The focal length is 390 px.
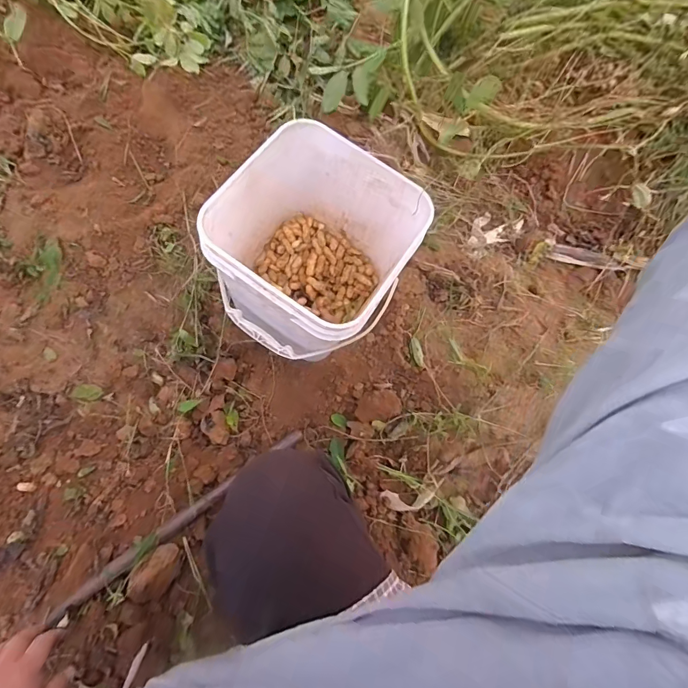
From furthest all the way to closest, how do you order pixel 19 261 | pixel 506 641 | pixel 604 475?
pixel 19 261 → pixel 604 475 → pixel 506 641

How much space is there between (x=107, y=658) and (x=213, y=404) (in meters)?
0.39

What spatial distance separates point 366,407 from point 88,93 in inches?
34.68

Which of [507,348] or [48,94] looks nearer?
[507,348]

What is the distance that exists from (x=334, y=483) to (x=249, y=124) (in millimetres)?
786

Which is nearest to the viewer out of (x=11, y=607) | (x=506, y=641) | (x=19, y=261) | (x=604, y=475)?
(x=506, y=641)

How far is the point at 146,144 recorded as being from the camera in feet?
2.65

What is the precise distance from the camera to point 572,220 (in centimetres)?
92.8

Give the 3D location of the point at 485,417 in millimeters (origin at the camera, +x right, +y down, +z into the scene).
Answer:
(238, 122, 692)

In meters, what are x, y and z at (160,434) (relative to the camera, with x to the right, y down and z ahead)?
(-0.345, 0.168, 0.726)

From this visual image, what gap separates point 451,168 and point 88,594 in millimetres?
1041

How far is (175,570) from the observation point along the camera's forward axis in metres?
0.61

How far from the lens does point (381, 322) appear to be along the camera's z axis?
27.52 inches

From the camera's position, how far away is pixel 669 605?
0.16 m

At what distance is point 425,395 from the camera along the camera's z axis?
2.323 ft

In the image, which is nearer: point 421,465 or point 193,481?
point 193,481

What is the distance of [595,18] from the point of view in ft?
1.19

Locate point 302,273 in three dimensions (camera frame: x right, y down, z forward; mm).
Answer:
(-77, -128, 694)

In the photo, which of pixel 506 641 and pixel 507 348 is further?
pixel 507 348

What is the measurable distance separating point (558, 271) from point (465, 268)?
249mm

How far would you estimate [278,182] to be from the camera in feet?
1.95

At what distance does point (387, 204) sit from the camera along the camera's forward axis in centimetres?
57.9

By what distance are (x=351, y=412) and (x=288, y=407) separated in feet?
0.38
